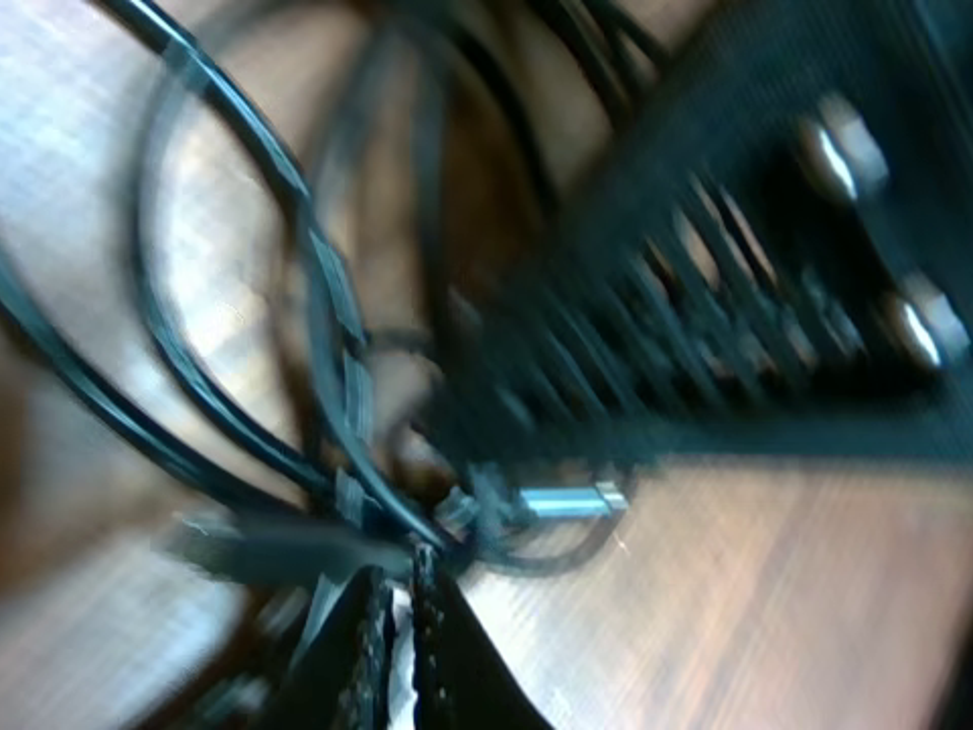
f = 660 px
Q1. Robot, is the silver plug seen at (574, 499) under 60 millimetres from your finger tips? Yes or no?
A1. No

